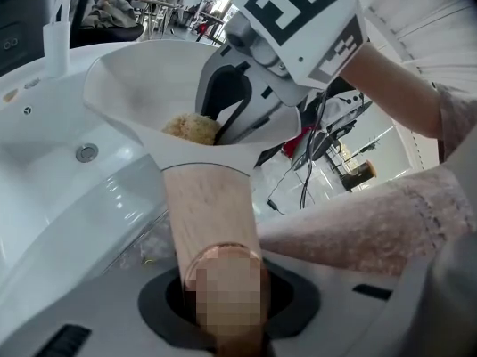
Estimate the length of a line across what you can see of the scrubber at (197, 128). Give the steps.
Actual size ~ 5.4 cm
Edge pixels: (170, 119), (216, 135)
Size in pixels = sqrt((216 - 170)**2 + (135 - 119)**2) = 49 px
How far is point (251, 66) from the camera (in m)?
0.10
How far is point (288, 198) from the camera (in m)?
1.68
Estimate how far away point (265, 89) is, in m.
0.10
